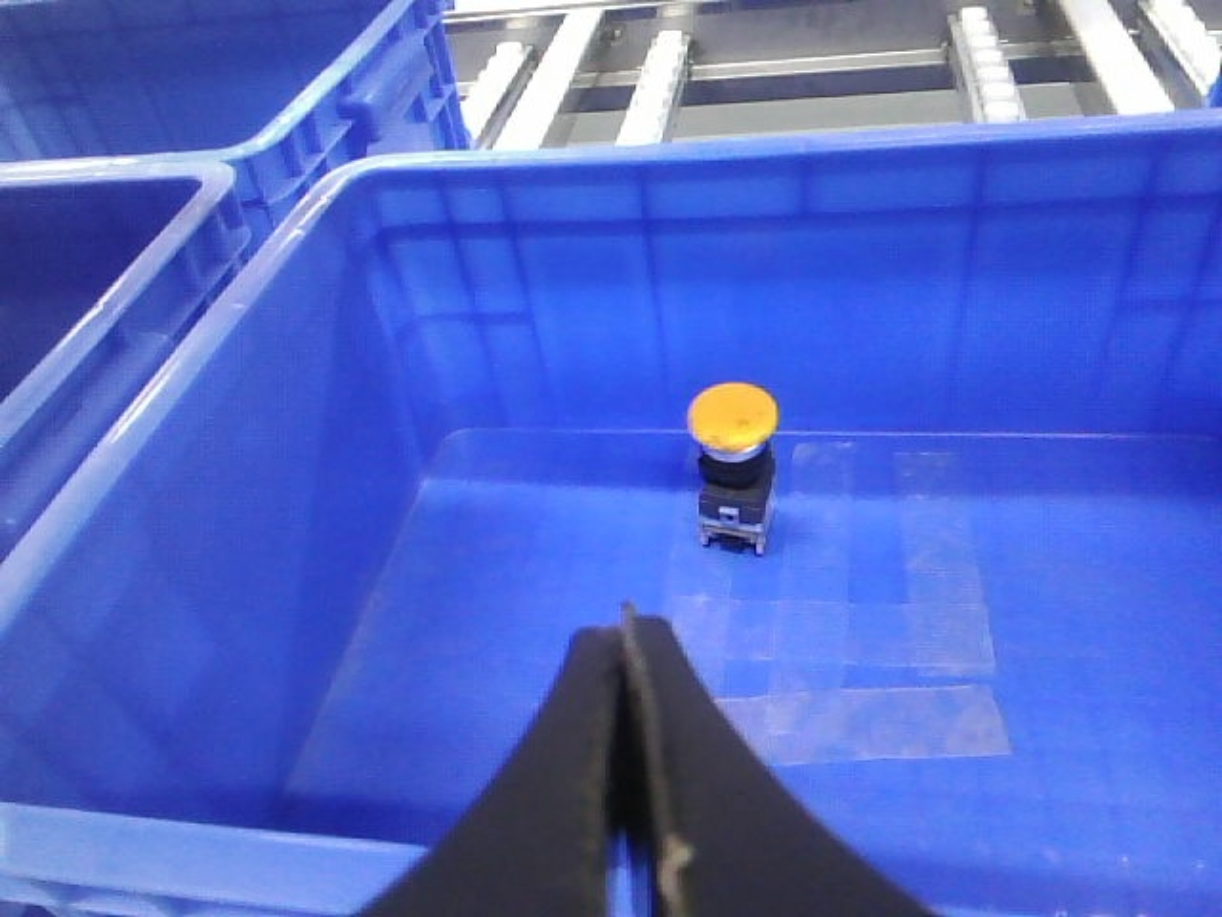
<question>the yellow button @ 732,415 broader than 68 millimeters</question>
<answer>no</answer>
